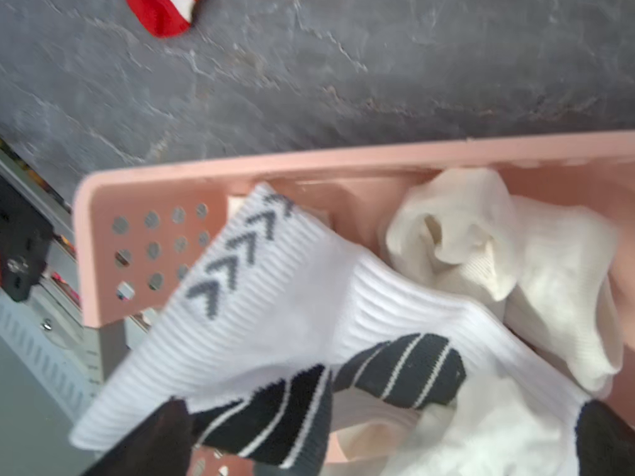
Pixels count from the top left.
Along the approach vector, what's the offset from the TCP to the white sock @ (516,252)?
About 0.063 meters
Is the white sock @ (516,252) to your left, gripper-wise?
No
